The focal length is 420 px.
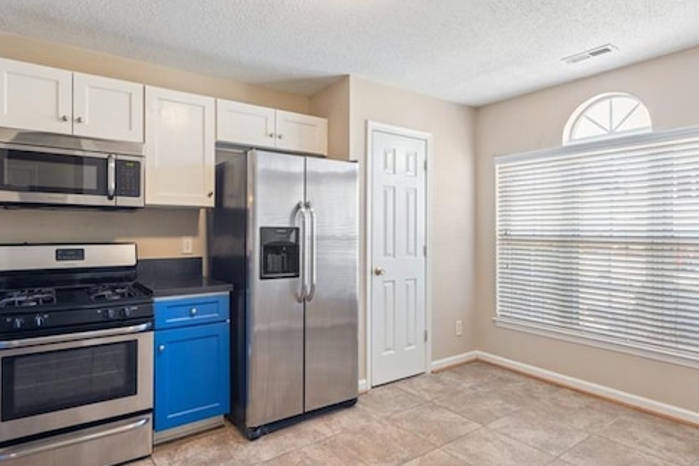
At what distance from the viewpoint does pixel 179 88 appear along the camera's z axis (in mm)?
3144

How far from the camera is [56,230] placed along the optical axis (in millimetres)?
2659

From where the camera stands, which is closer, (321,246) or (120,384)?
(120,384)

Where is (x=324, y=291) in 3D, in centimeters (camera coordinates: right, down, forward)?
(-18, 41, 295)

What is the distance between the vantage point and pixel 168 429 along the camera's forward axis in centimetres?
251

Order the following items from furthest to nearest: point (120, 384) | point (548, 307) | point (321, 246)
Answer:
point (548, 307) → point (321, 246) → point (120, 384)

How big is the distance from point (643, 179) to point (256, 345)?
2.99 metres

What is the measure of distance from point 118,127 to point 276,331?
1.64 metres

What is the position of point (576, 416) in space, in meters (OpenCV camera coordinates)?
(1.60, 1.30, 3.06)

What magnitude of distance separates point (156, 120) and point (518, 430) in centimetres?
314

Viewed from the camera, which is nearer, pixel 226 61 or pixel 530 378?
pixel 226 61

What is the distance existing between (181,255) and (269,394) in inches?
48.9

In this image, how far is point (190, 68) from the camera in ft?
10.3

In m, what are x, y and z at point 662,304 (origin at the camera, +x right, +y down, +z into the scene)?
(2.21, 0.51, 3.11)

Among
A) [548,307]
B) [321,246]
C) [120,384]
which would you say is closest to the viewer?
[120,384]

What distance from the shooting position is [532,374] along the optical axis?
3856 millimetres

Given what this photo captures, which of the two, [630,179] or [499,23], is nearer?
[499,23]

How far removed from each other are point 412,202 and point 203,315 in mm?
2058

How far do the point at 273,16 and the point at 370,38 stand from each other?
64cm

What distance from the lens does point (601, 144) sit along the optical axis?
11.1 feet

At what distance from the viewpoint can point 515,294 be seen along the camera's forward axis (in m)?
4.04

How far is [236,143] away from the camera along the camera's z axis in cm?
307

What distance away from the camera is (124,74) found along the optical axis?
2915 millimetres
